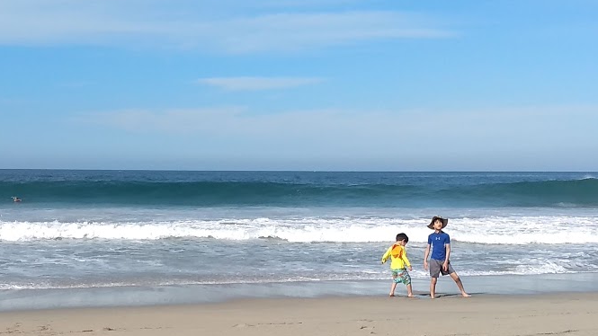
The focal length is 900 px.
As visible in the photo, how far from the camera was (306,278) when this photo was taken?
13.8 metres

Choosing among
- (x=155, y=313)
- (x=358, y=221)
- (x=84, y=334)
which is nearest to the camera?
(x=84, y=334)

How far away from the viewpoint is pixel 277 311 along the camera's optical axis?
10.1 m

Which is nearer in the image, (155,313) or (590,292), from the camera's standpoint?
(155,313)

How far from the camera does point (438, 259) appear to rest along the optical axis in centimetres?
1227

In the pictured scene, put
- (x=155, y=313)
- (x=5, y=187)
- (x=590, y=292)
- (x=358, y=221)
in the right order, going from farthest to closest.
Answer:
(x=5, y=187) → (x=358, y=221) → (x=590, y=292) → (x=155, y=313)

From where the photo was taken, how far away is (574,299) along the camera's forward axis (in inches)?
446

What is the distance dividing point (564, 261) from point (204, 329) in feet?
31.9

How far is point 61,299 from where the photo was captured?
1109 centimetres

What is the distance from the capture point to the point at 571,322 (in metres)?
9.28

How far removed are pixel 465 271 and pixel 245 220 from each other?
10.8 meters

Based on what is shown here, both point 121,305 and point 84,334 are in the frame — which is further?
point 121,305

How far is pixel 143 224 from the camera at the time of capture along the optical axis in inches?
925

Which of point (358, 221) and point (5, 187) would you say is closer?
point (358, 221)

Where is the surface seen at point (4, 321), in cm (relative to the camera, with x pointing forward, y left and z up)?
(911, 308, -160)

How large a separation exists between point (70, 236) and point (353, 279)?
30.3 ft

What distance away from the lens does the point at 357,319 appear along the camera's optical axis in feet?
31.2

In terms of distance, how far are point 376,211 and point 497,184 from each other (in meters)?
22.5

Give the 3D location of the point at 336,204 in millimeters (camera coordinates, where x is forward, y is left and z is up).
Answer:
(40076, -1659, -1664)

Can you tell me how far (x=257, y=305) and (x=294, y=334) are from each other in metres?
2.30

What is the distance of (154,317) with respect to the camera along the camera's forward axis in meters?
9.56

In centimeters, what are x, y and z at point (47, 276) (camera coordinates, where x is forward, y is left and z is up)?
(1349, 386, -166)

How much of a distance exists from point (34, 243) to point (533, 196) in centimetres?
3311
